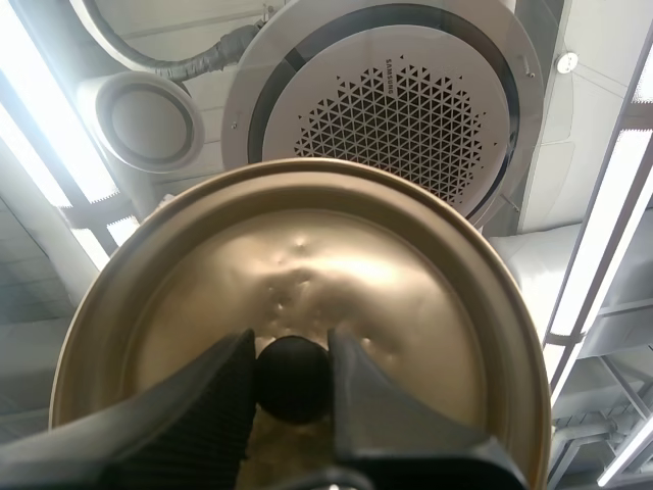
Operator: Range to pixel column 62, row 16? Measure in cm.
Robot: 116.9 centimetres
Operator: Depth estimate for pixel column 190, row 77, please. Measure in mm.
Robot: 1152 millimetres
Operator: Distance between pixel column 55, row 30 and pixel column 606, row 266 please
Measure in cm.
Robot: 204.4 centimetres
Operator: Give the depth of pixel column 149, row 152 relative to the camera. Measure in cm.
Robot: 117.5 centimetres
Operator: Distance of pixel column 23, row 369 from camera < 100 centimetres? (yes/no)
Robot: no
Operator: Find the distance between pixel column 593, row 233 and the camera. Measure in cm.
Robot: 147.4 centimetres
